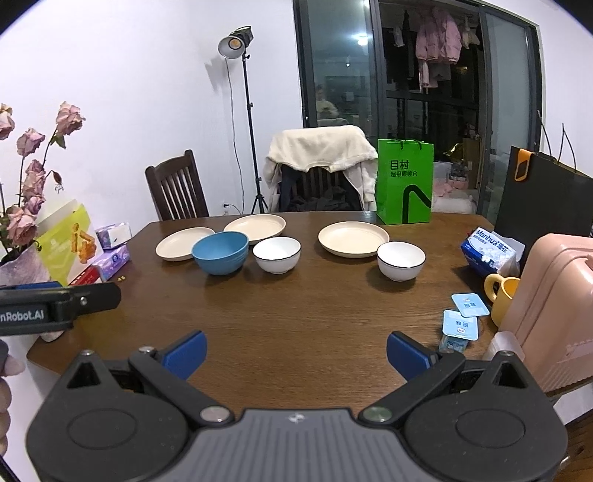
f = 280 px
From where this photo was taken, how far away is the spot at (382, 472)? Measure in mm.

Approximately 34 millimetres.

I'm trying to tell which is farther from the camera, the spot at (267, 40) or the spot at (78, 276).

Probably the spot at (267, 40).

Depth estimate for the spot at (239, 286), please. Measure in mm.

632 millimetres from the camera.

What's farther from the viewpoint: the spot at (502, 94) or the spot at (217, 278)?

The spot at (502, 94) is the more distant one.

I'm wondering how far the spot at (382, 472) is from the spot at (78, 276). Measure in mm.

That's roughly 885 millimetres.

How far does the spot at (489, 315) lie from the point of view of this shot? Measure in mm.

Estimated at 469 millimetres.

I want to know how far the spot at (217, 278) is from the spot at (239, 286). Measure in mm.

Estimated: 76 millimetres.

